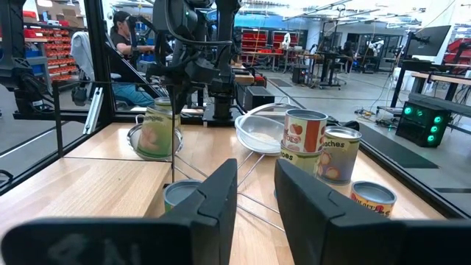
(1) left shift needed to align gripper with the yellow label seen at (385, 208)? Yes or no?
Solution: no
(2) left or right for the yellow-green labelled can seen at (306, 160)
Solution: right
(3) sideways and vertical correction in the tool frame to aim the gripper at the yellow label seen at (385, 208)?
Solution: 22.0 cm right and 18.2 cm down
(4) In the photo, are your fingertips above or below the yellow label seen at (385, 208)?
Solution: above
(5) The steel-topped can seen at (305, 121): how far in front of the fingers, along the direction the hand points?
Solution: 23.5 cm
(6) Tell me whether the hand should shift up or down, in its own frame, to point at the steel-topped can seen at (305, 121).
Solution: down
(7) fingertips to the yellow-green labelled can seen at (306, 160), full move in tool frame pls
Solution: 9.8 cm right, 11.3 cm down and 23.2 cm forward
